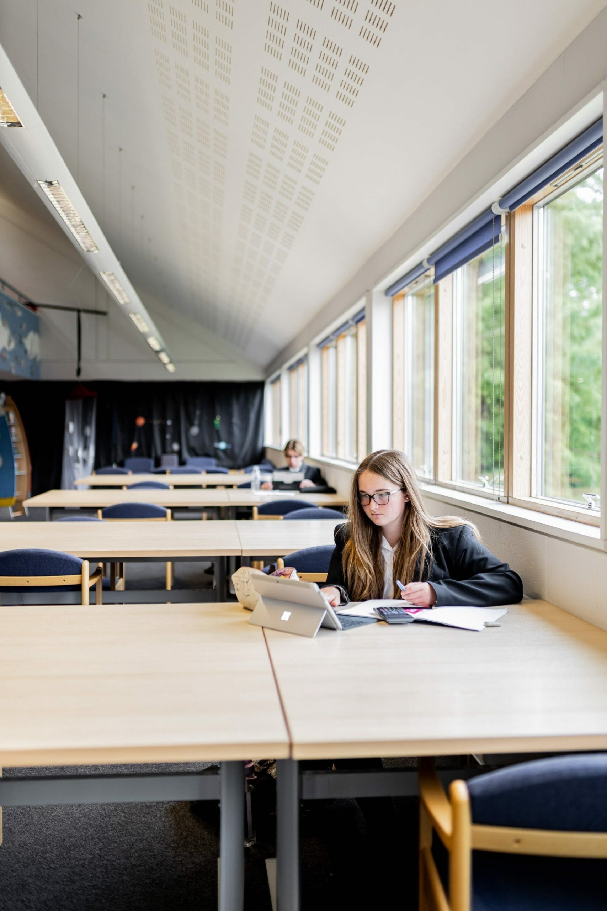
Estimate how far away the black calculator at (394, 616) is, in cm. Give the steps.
Opposite edges: (374, 609), (414, 621)
Actual size ≈ 11.3 cm
Apparent size = √((414 − 374)² + (621 − 609)²) = 42 px
Focal length ≈ 710 px
Depth = focal length × actual size / apparent size = 710 × 11.3 / 42 = 191.0 cm
